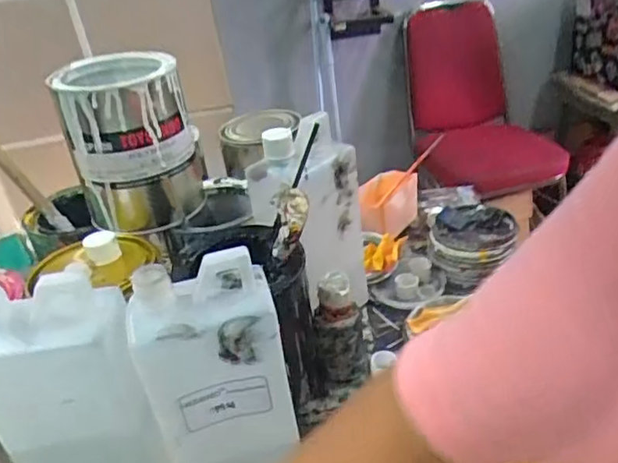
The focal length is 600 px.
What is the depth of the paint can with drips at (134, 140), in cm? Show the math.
Edges: (104, 55), (156, 230)
Actual span ≈ 17.1 cm
Apparent span = sqrt((156 - 104)^2 + (230 - 55)^2) = 183 px
Distance = focal length * actual span / apparent span = 600 * 17.1 / 183 = 56.1 cm
